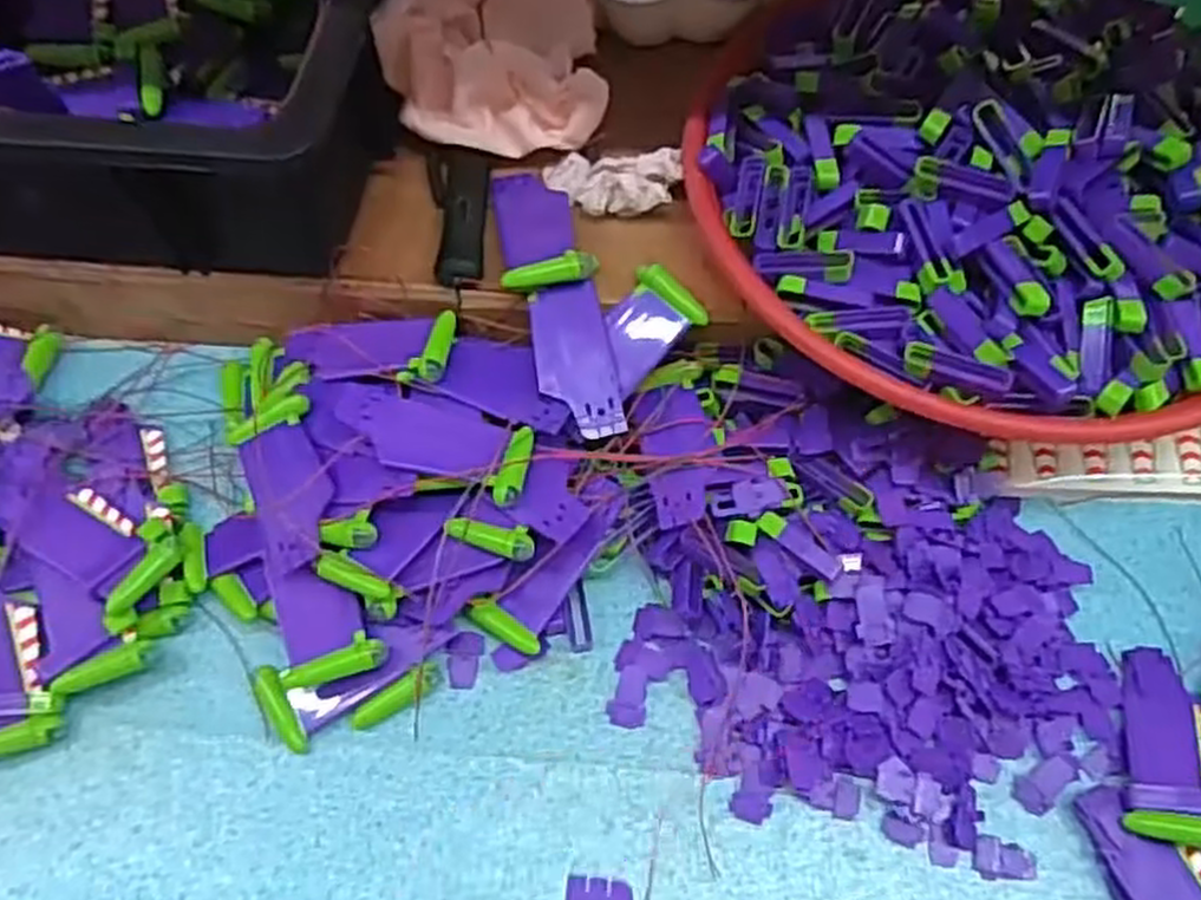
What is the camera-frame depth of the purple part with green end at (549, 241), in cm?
45.6
